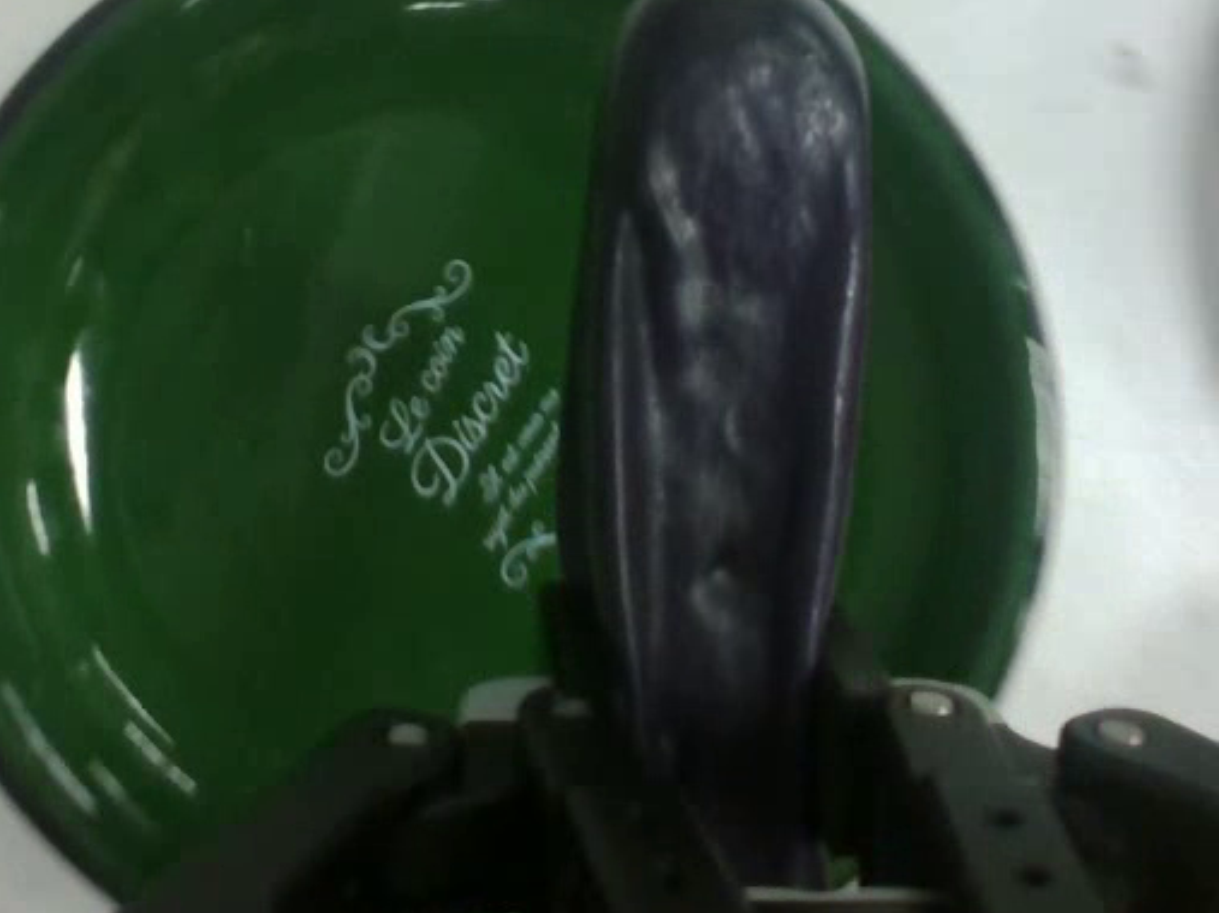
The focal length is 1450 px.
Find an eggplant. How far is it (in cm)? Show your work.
Pixel: (722, 330)
Edges: (566, 409), (854, 432)
Size in the image = sqrt((854 - 566)^2 + (432 - 409)^2) = 289 px
True size ≈ 3.2 cm
Distance = focal length * true size / size in the image = 1450 * 3.2 / 289 = 16.1 cm
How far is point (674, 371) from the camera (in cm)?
15.6
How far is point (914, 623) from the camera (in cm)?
29.0
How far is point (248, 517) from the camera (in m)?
0.30
